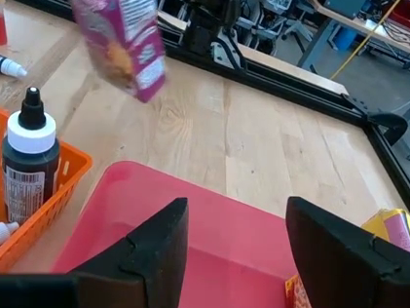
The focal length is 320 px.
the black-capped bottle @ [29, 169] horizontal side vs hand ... left
